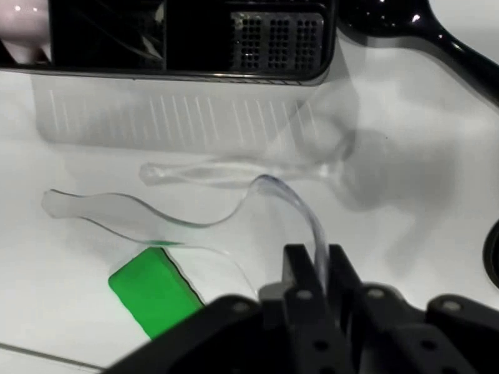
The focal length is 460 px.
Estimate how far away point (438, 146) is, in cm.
34.3
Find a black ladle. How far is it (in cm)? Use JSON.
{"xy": [398, 23], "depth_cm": 31.8}
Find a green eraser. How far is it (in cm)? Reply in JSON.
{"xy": [148, 284], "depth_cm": 39.4}
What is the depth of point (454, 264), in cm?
35.8
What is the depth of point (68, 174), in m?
0.407
